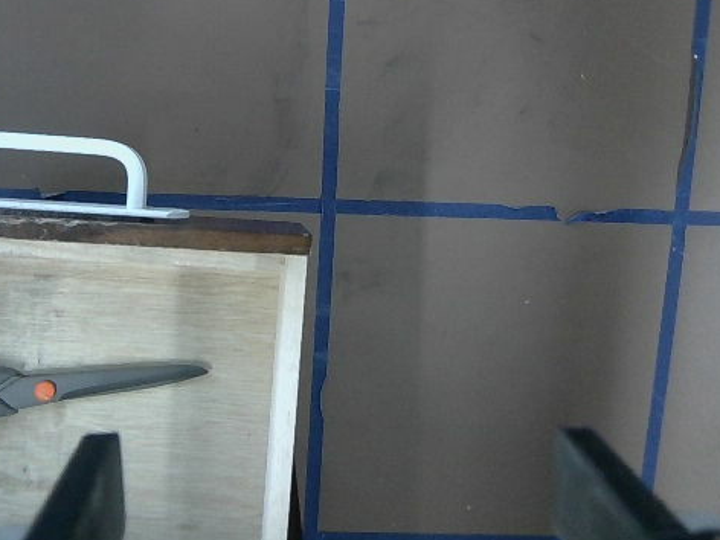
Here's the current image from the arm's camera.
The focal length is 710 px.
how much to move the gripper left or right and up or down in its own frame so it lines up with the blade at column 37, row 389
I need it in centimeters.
Left: 13.3 centimeters; down: 6.1 centimeters
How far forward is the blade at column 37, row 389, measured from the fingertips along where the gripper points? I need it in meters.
0.188 meters
